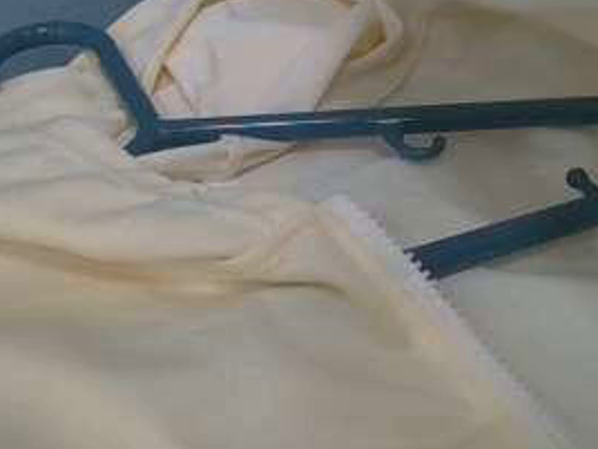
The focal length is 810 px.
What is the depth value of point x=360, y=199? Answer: Maybe 26.2cm.
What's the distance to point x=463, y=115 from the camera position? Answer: 28.7cm from the camera.
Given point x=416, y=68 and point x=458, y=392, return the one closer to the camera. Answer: I'd say point x=458, y=392.
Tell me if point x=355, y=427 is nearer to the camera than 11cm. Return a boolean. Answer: false
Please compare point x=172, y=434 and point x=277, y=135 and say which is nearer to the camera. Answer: point x=172, y=434
